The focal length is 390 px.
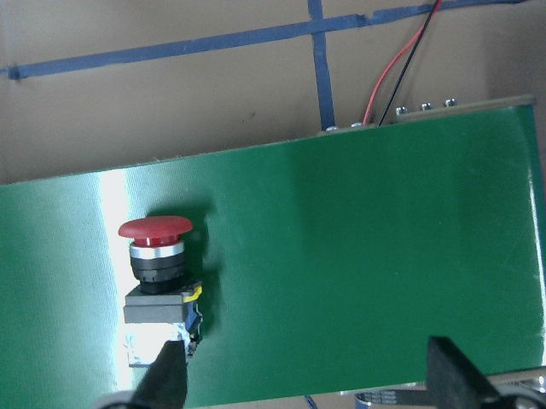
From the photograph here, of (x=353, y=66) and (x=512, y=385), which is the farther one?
(x=353, y=66)

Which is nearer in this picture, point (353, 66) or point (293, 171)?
point (293, 171)

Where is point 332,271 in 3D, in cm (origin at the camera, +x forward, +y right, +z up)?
(23.4, 3.2, -4.1)

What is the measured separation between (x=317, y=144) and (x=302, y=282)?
0.270 feet

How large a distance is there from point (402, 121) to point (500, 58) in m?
0.13

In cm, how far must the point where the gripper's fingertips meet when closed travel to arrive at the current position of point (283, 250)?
8.2

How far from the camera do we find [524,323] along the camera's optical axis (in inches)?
8.99

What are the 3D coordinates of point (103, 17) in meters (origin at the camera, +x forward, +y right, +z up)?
(0.301, -0.134, 0.142)

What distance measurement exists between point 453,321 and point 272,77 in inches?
8.13

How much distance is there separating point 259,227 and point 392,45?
17.1 cm

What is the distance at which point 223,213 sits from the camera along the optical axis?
0.774ft

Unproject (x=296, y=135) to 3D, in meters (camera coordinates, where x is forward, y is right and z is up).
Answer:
(0.298, 0.014, 0.050)

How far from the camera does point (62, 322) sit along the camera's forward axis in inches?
9.64

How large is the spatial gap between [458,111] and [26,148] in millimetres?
312

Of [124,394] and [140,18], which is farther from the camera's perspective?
[140,18]

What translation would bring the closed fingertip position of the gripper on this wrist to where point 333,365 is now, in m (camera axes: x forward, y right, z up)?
(0.075, 0.023, -0.038)

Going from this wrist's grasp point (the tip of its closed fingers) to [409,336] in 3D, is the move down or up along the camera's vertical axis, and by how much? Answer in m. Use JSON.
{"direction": "down", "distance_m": 0.020}

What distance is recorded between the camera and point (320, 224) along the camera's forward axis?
23.4 cm

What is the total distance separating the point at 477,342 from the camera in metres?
0.23

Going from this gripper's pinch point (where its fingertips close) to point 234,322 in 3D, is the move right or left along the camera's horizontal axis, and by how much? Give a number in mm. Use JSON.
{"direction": "left", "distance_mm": 37}

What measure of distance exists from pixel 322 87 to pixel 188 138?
0.11 m

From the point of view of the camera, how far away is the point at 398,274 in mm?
232

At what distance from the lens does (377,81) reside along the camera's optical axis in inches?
11.54

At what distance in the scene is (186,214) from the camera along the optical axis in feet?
0.78

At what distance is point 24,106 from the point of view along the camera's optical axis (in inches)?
12.12
